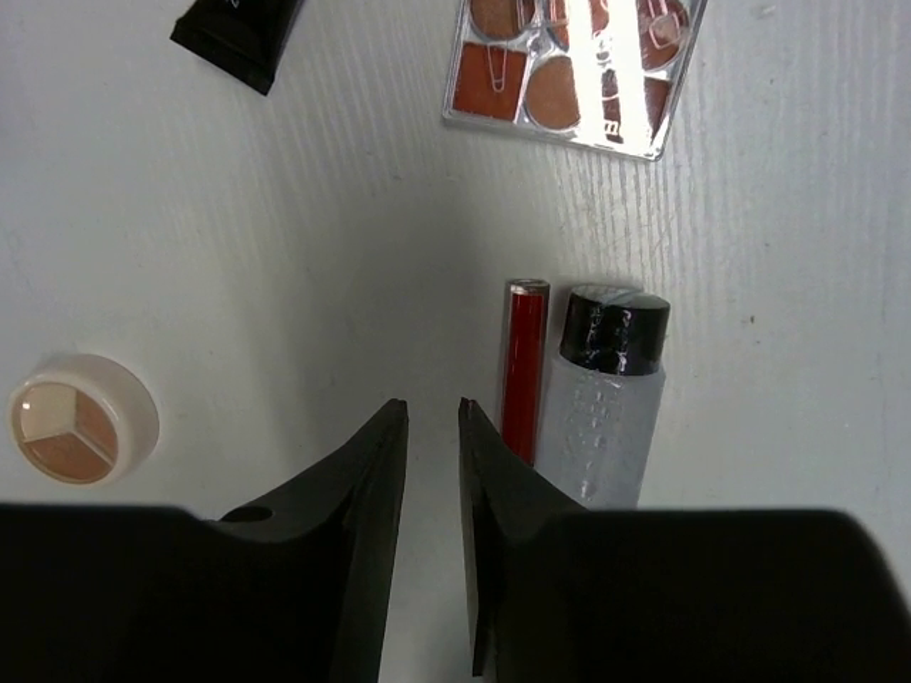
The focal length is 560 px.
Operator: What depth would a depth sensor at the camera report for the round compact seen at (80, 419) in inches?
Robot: approximately 7.9in
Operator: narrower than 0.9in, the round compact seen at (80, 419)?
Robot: nope
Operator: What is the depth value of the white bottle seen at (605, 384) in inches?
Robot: approximately 6.3in
